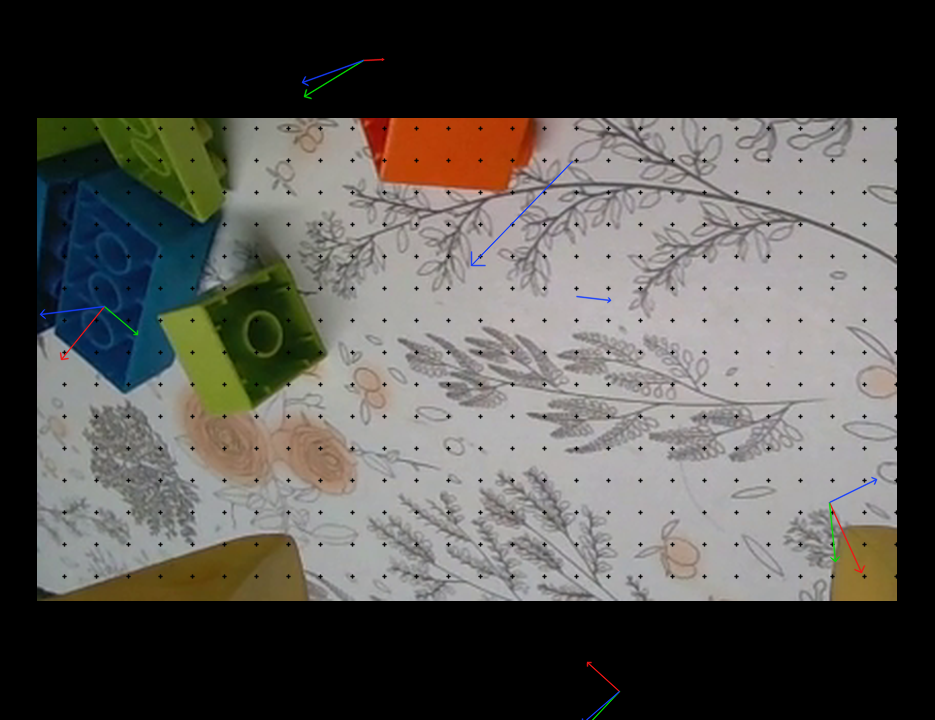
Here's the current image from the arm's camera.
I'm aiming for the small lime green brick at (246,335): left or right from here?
left

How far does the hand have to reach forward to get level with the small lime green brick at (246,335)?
roughly 0.120 meters

